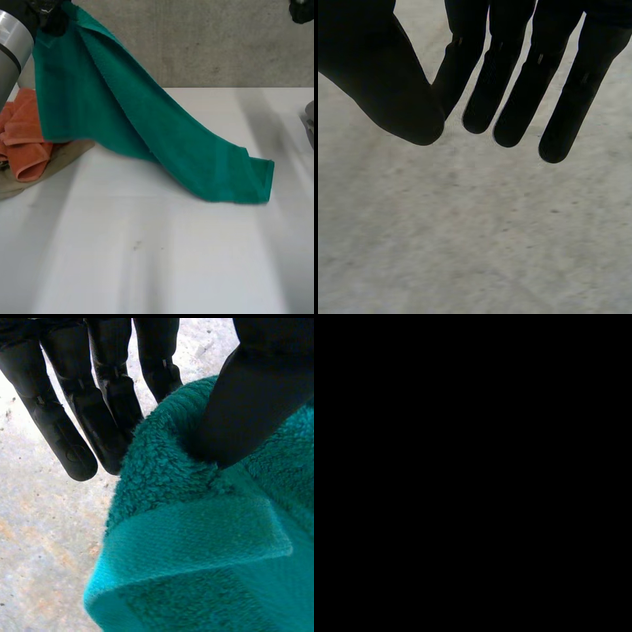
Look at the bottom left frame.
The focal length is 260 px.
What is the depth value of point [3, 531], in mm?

Looks like 525 millimetres.

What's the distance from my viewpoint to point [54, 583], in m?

That's 0.508 metres.

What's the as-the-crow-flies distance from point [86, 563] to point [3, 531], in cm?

Best guess: 18.9 centimetres.

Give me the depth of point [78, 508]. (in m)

Depth: 0.550 metres.

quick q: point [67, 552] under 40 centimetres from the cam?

No.

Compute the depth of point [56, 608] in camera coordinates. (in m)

0.497 metres, roughly.

